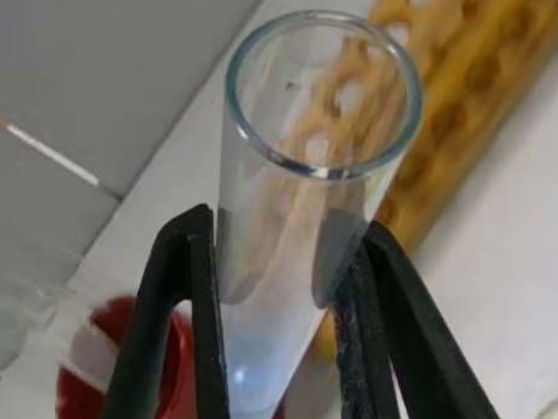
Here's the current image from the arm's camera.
Input: Hey, which is nearer the camera, the spot at (100, 236) or the spot at (25, 43)?
Output: spot at (25, 43)
Input: Which sits further from the lens, the spot at (184, 232) or the spot at (95, 268)?
Output: spot at (95, 268)
Input: How far is the spot at (540, 174) from where the picture was taken in metres? Digits only.
Output: 0.383
